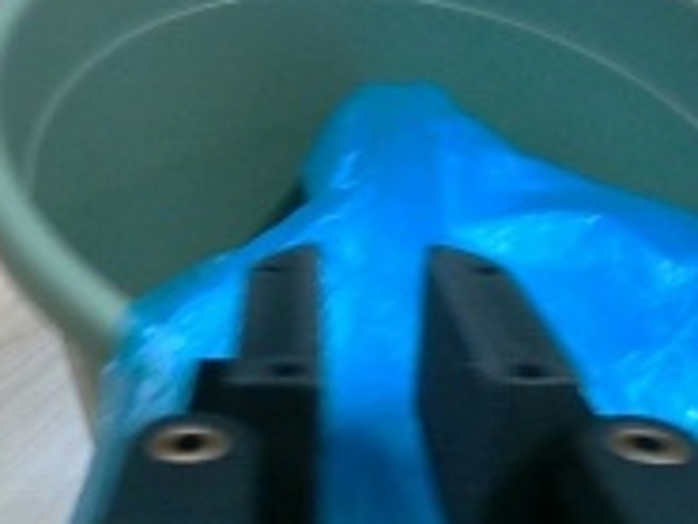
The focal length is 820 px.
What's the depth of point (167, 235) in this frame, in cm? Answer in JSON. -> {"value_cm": 28.7}
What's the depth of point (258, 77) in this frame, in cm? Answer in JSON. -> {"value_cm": 28.6}
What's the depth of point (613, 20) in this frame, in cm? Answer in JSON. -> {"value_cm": 27.3}
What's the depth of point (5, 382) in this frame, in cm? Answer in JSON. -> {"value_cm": 34.6}
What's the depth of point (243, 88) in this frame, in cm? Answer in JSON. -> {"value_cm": 28.5}
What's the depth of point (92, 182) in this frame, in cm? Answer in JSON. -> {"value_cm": 23.8}
